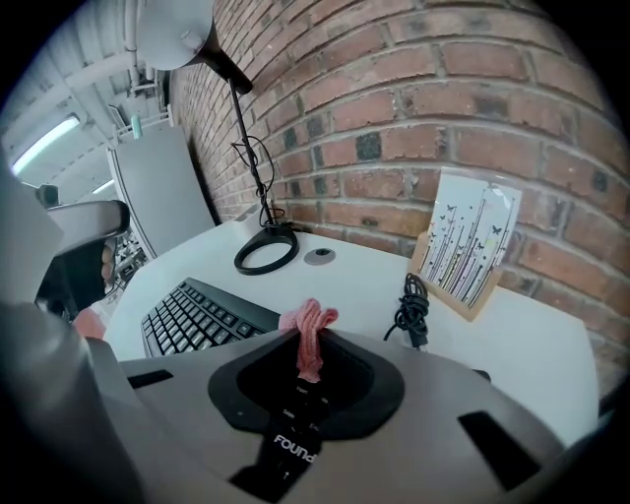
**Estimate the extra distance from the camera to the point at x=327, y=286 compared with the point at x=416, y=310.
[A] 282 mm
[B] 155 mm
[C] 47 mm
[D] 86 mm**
D

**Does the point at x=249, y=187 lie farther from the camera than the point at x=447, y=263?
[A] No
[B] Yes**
B

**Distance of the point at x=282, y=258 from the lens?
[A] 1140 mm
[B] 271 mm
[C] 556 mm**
B

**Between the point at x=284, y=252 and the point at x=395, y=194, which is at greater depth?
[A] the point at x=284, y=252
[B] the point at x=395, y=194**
A

